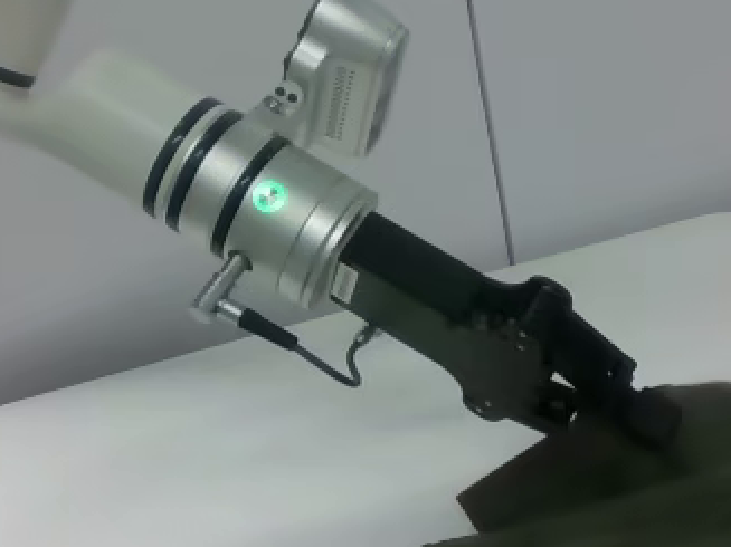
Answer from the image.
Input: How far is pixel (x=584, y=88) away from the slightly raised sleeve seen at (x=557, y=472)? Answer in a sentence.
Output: My estimate is 391 millimeters.
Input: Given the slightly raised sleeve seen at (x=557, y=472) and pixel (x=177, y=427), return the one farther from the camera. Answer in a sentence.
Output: Pixel (x=177, y=427) is further away.
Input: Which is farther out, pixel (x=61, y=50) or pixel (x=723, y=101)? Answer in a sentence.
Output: Pixel (x=723, y=101) is the farther one.
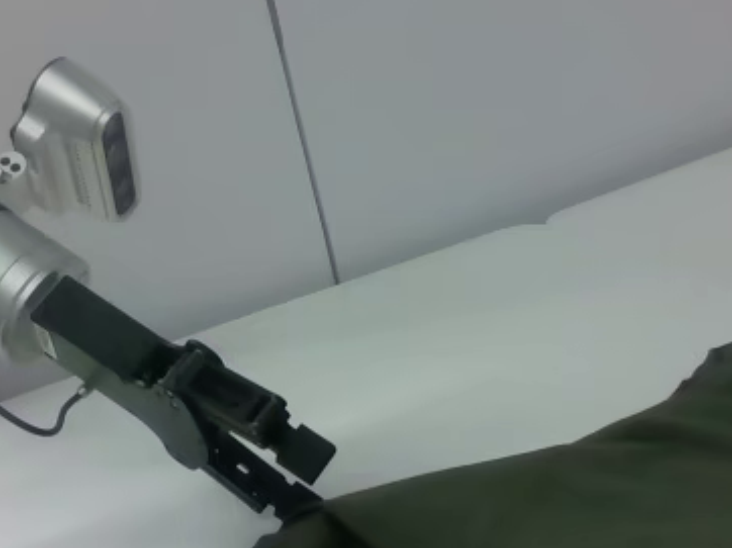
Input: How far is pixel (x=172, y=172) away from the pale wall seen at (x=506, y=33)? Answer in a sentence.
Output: My estimate is 272 millimeters.
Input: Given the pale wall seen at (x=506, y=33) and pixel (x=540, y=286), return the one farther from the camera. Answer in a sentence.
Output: The pale wall seen at (x=506, y=33) is further away.
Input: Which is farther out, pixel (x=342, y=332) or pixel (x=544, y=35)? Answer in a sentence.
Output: Pixel (x=544, y=35) is the farther one.
